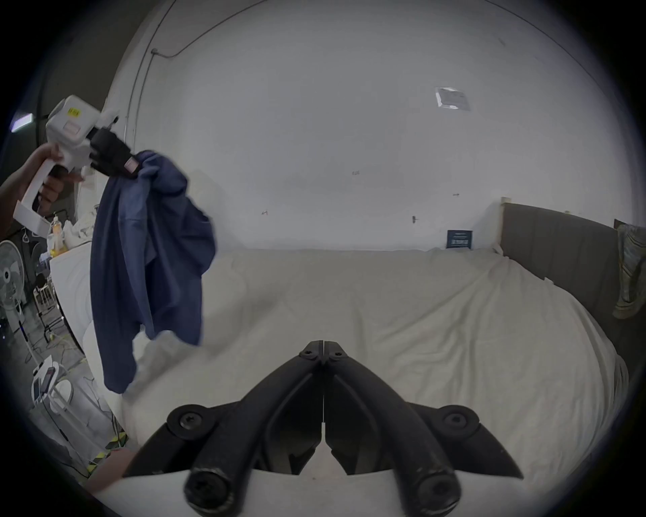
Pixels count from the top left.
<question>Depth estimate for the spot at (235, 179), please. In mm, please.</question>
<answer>1275</answer>
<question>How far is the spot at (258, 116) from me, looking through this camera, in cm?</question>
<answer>107.4</answer>
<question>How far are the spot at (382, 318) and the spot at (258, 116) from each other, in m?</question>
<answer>1.455</answer>
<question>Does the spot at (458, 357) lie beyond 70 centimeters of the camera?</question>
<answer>no</answer>
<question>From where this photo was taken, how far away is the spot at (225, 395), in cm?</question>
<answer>27.1</answer>
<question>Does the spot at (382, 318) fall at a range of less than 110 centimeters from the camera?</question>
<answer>yes</answer>
